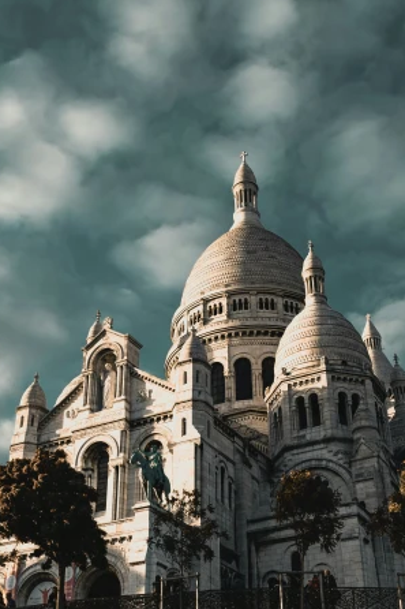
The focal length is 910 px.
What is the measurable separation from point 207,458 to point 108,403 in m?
8.15

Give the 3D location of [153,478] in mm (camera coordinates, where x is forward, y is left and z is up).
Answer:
(43599, 2357, -8346)

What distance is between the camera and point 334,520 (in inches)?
1539

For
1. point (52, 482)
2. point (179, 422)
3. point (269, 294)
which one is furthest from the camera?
point (269, 294)

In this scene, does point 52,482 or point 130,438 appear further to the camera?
point 130,438

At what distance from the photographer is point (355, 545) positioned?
46651 mm

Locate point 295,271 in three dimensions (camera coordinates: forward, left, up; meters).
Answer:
(75.17, -7.54, 2.70)

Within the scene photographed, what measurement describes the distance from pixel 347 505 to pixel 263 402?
1728 centimetres

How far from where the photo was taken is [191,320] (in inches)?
2898

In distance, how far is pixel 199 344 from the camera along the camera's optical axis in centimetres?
5286

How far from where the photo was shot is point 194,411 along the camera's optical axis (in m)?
49.3

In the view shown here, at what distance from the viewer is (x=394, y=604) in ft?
122

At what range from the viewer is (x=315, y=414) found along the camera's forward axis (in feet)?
185

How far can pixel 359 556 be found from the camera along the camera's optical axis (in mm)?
46253

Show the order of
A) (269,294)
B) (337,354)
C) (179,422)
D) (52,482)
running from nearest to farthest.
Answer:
(52,482) → (179,422) → (337,354) → (269,294)

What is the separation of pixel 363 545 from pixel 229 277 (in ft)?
99.5

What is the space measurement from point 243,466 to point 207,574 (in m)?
9.67

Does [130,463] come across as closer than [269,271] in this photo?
Yes

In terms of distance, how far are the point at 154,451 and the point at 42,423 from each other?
11.3 meters

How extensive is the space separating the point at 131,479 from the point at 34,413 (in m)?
8.67

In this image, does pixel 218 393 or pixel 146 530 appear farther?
pixel 218 393

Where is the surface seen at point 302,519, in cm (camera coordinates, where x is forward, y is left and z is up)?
(3830, -412, -896)

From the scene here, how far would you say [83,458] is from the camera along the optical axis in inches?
2055
